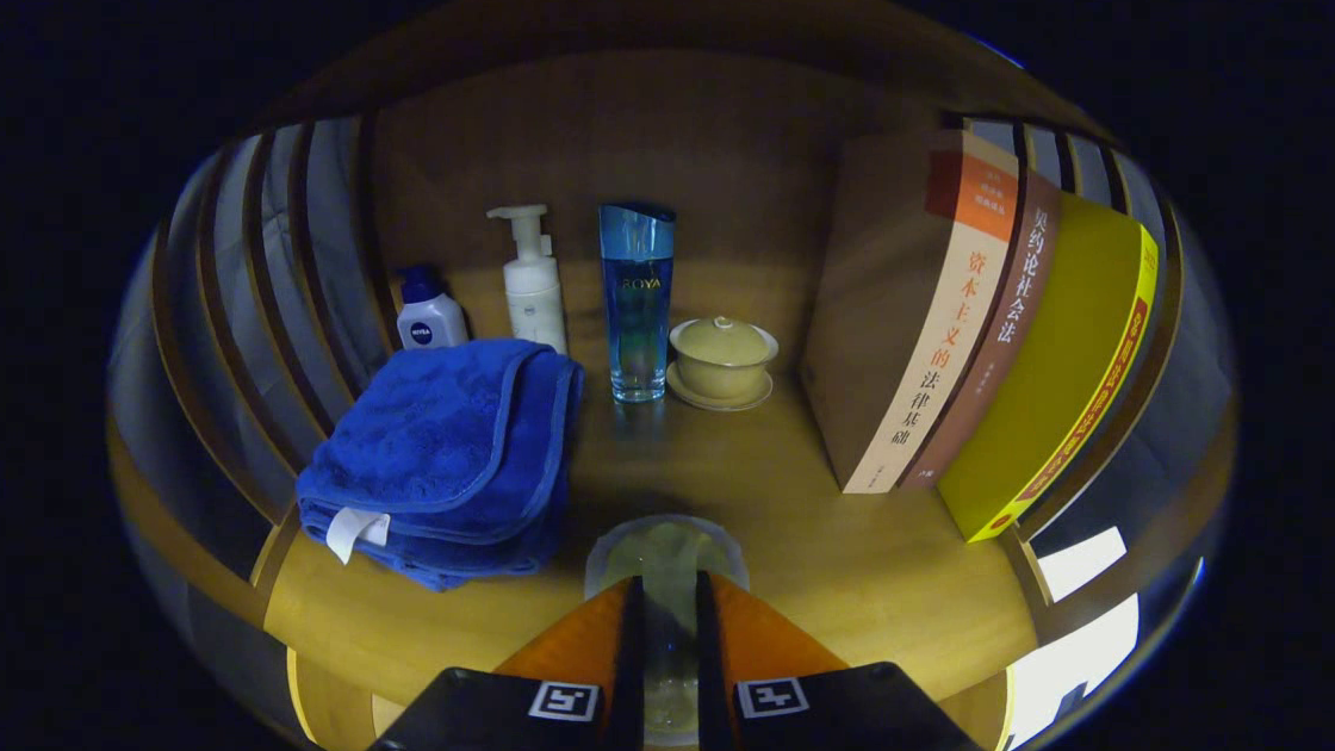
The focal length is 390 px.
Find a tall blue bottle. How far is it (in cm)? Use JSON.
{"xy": [638, 303], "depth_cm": 27.7}
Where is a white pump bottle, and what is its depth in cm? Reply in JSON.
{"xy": [533, 287], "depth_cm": 28.7}
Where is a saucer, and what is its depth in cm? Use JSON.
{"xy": [720, 404], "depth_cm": 32.0}
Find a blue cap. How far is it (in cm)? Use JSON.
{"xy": [421, 283], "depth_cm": 27.9}
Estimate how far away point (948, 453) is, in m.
0.237
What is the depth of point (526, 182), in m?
0.252
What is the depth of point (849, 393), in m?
0.266
